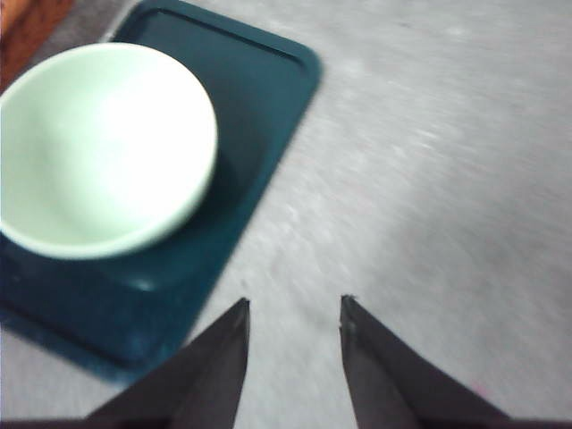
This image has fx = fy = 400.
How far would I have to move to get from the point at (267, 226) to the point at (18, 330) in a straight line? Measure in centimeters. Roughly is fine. 17
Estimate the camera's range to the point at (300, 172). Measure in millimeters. 288
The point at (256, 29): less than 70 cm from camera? yes
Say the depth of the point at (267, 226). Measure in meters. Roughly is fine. 0.28
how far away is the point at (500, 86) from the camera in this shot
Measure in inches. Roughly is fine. 12
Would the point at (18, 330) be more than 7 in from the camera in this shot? yes
